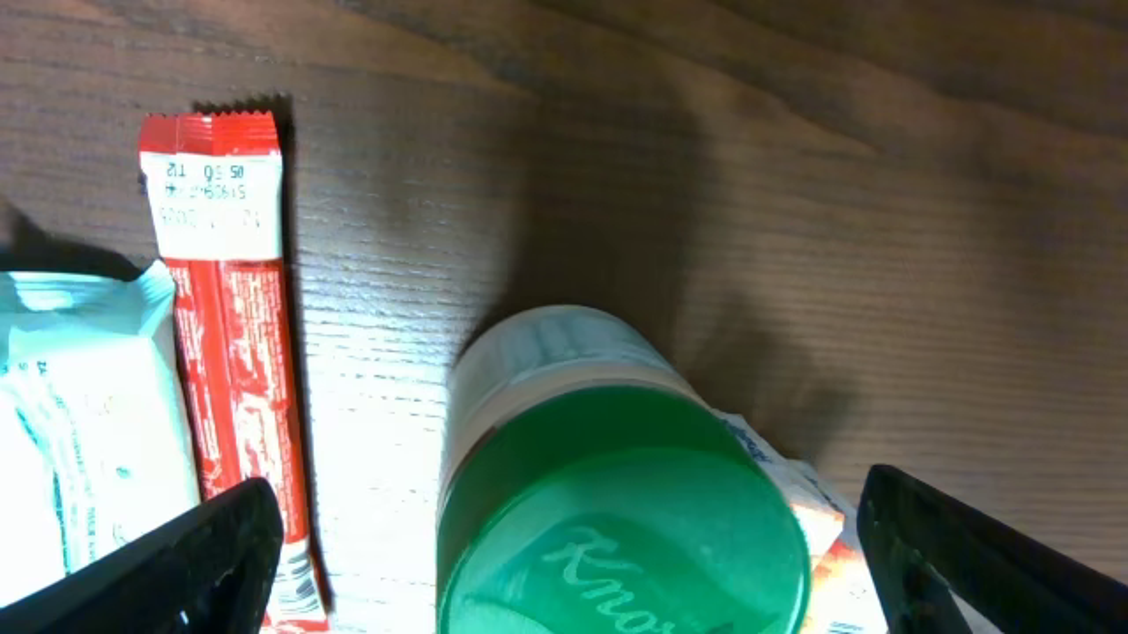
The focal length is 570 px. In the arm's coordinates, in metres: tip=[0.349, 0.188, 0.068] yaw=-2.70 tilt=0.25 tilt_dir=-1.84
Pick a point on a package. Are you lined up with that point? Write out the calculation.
Package: pixel (96, 441)
Going straight down, the gripper lands at: (557, 524)
Error right in the image ≈ -0.104 m
Error up in the image ≈ -0.006 m, after correcting for the viewing angle (in raw pixels, the point is above the landing spot)
Image right, in the arm's axes = (cos(yaw), sin(yaw)) = (cos(-2.70), sin(-2.70)) = (-0.904, -0.427)
Image up, in the arm's axes = (-sin(yaw), cos(yaw)) = (0.427, -0.904)
Move = error right × image right + error up × image up = -0.104 × (-0.904, -0.427) + (-0.006) × (0.427, -0.904) = (0.091, 0.050) m
Goal = tip + move = (0.349, 0.188) + (0.091, 0.050) = (0.440, 0.238) m
Length of the move = √(0.091² + 0.050²) = 0.104 m
Lined up (within 0.02 m)? 0.104 ≥ 0.02, so no
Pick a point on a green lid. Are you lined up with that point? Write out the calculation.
Green lid: pixel (621, 529)
Going straight down, the gripper lands at: (557, 524)
Error right in the image ≈ 0.009 m
Error up in the image ≈ 0.005 m
Image right, in the arm's axes = (cos(yaw), sin(yaw)) = (cos(-2.70), sin(-2.70)) = (-0.904, -0.427)
Image up, in the arm's axes = (-sin(yaw), cos(yaw)) = (0.427, -0.904)
Move = error right × image right + error up × image up = 0.009 × (-0.904, -0.427) + 0.005 × (0.427, -0.904) = (-0.006, -0.008) m
Goal = tip + move = (0.349, 0.188) + (-0.006, -0.008) = (0.343, 0.180) m
Length of the move = √((-0.006)² + (-0.008)²) = 0.010 m
Lined up (within 0.02 m)? 0.010 < 0.02, so yes
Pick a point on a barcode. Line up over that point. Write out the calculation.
Barcode: pixel (295, 599)
Going straight down, the gripper lands at: (557, 524)
Error right in the image ≈ -0.067 m
Error up in the image ≈ -0.068 m
Image right, in the arm's axes = (cos(yaw), sin(yaw)) = (cos(-2.70), sin(-2.70)) = (-0.904, -0.427)
Image up, in the arm's axes = (-sin(yaw), cos(yaw)) = (0.427, -0.904)
Move = error right × image right + error up × image up = -0.067 × (-0.904, -0.427) + (-0.068) × (0.427, -0.904) = (0.032, 0.090) m
Goal = tip + move = (0.349, 0.188) + (0.032, 0.090) = (0.381, 0.278) m
Length of the move = √(0.032² + 0.090²) = 0.096 m
Lined up to begin with (within 0.02 m)? 0.096 ≥ 0.02, so no
